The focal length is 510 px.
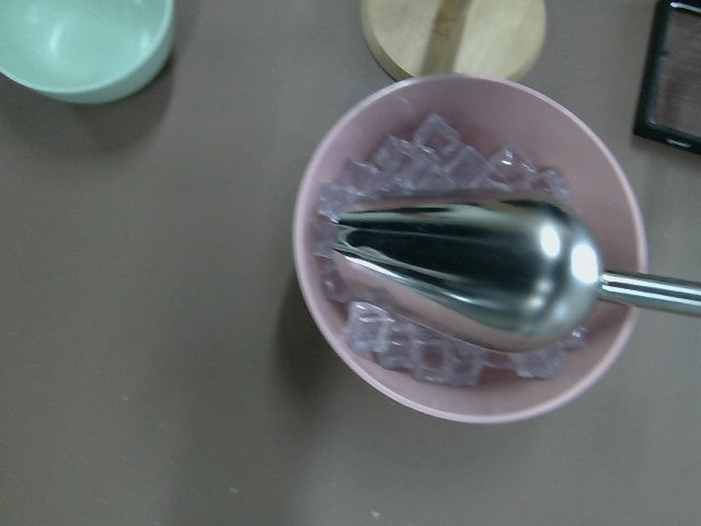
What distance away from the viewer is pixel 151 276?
36.5 cm

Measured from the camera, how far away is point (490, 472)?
1.162 ft

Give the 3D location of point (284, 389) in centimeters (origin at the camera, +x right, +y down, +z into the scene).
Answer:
(-4.8, 9.0, 35.7)

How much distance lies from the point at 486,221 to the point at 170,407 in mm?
247

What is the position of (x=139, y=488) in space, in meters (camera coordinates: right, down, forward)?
(-0.143, 0.153, 0.342)

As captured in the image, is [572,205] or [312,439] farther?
[312,439]

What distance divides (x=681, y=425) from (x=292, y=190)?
33.2 cm

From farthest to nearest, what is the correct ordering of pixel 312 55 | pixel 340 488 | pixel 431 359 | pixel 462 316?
pixel 312 55
pixel 340 488
pixel 431 359
pixel 462 316

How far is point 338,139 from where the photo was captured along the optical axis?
0.292m

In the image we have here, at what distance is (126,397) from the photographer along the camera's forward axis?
351 millimetres

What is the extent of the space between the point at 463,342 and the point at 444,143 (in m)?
0.127

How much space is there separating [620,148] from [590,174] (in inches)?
4.42

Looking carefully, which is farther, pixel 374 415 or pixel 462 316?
pixel 374 415

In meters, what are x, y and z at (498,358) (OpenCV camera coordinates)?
(0.091, 0.060, 0.313)

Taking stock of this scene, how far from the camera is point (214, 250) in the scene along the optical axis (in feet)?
1.215

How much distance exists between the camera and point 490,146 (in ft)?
1.112

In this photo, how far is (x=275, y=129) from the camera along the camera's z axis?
38.8 centimetres

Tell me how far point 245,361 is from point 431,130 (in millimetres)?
202

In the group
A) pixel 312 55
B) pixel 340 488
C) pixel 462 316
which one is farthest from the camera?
pixel 312 55

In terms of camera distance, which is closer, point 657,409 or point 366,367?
point 366,367

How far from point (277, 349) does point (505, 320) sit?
0.541 ft

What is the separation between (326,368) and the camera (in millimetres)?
360

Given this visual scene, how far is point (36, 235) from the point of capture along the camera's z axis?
1.201ft
